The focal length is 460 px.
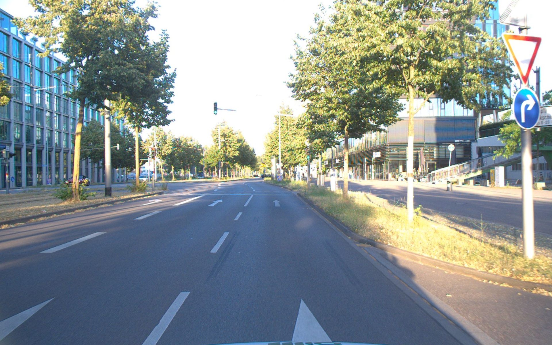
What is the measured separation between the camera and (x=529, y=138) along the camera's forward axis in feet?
111

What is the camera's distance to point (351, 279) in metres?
6.68

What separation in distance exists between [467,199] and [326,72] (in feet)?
33.1

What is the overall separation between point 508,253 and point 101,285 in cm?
640

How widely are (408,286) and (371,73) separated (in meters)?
5.76

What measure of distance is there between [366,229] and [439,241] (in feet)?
7.60

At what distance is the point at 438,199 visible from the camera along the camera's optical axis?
81.6ft

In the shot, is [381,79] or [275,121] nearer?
[381,79]

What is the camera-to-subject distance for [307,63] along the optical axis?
19646 mm

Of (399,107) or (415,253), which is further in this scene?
(399,107)

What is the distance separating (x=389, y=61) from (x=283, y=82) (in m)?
9.52

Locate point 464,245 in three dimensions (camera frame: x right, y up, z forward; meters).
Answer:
(3.21, -1.27, 8.11)

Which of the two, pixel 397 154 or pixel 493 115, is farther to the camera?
pixel 493 115

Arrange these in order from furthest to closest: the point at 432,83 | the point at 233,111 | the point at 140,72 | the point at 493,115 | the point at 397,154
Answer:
the point at 493,115 → the point at 397,154 → the point at 233,111 → the point at 140,72 → the point at 432,83

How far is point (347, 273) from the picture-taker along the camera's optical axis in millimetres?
7032

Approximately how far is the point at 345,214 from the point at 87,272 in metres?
7.74

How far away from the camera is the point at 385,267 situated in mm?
7529

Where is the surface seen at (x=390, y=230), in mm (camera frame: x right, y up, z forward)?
(2501, -1319, 10566)

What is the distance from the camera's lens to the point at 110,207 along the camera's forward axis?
19.3 m

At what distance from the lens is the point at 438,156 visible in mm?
64531

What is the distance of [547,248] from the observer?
9077 millimetres

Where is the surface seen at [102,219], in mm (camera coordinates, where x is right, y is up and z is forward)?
(-5652, -1492, 14726)

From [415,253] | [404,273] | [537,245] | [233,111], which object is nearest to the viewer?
[404,273]
